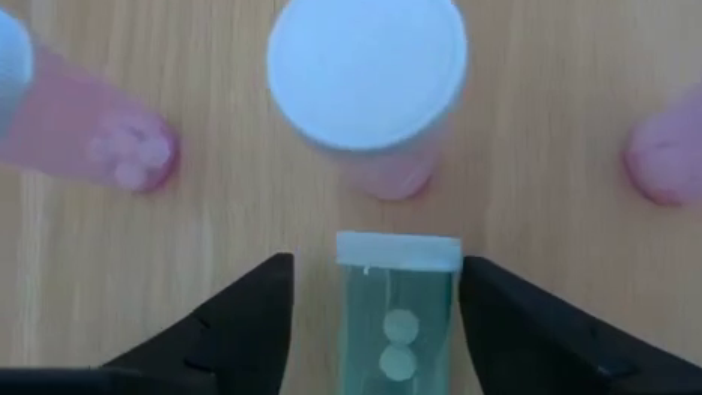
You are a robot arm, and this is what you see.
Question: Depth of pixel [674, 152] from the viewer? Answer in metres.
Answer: 0.097 metres

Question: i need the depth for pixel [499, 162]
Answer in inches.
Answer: 4.6 inches

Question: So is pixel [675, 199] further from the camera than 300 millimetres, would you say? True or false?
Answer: false

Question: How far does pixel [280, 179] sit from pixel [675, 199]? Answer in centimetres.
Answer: 9.1 centimetres

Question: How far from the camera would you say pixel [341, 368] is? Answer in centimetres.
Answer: 10.7 centimetres

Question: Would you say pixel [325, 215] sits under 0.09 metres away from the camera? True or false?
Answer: false

